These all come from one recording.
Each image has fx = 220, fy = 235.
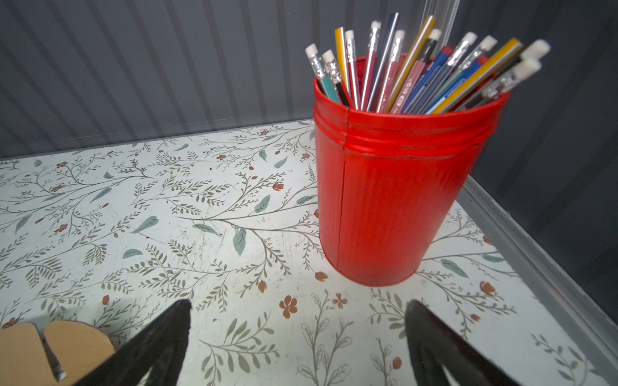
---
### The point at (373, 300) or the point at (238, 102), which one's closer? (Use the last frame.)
The point at (373, 300).

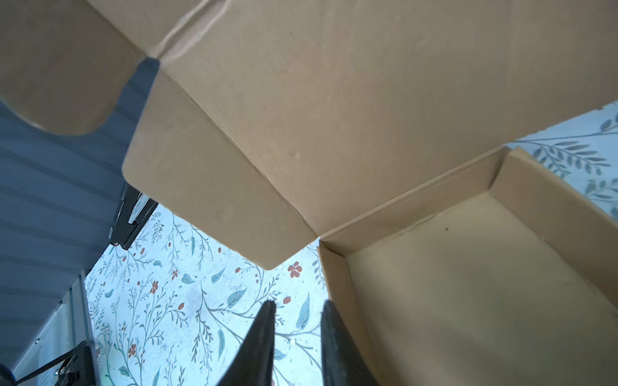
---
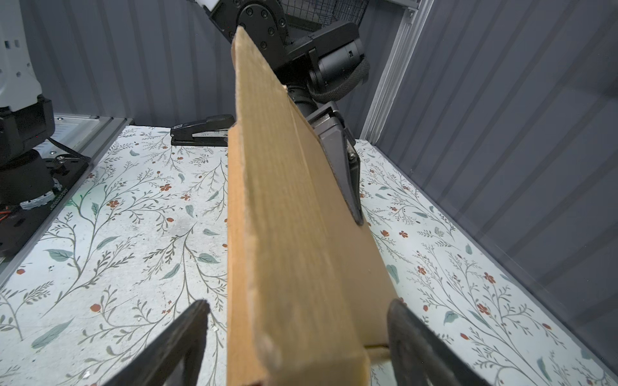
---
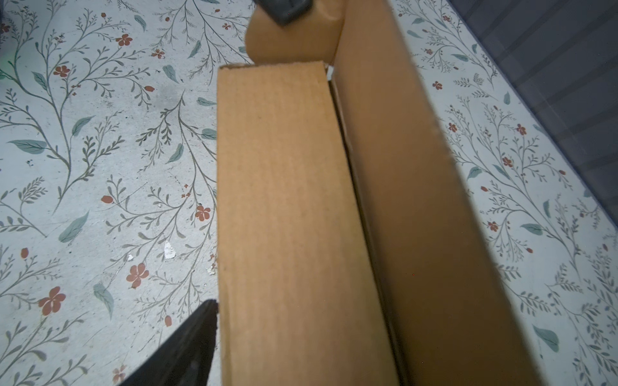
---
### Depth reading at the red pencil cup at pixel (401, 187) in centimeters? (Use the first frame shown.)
12.2 cm.

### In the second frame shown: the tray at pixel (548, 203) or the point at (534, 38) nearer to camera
The point at (534, 38).

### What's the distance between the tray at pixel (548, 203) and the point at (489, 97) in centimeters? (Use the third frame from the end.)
8.5 cm.

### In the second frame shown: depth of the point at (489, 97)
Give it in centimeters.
11.3 cm.

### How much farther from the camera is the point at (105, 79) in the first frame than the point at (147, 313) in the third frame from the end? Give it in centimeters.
6.7 cm.

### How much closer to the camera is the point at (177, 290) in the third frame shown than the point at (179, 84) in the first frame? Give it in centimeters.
14.2 cm.

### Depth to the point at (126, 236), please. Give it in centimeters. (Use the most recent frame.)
20.7 cm.

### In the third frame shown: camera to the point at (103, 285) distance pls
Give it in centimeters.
25.5 cm.

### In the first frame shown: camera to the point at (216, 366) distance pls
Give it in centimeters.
16.8 cm.

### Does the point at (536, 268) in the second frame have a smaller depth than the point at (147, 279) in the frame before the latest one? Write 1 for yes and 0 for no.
1

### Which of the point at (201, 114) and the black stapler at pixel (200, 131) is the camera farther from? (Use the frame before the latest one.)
The point at (201, 114).

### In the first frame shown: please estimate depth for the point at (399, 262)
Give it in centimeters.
17.4 cm.

